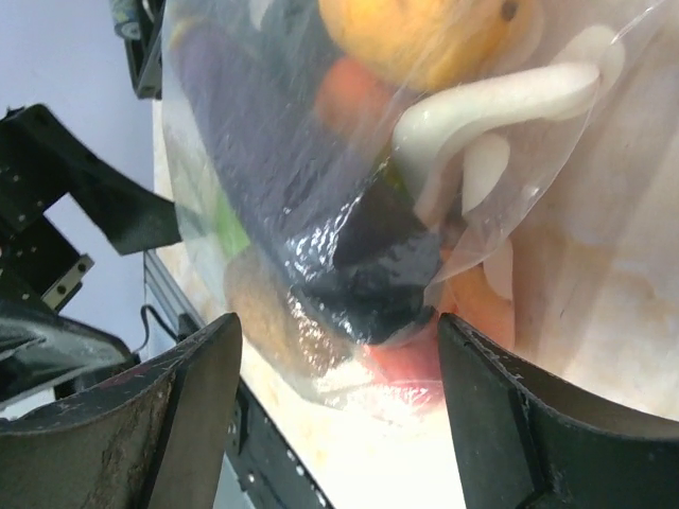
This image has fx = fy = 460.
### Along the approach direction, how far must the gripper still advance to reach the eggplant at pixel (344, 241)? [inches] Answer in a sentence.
Along the gripper's pointing direction, the eggplant at pixel (344, 241) lies ahead of the fingertips by 0.6 inches.

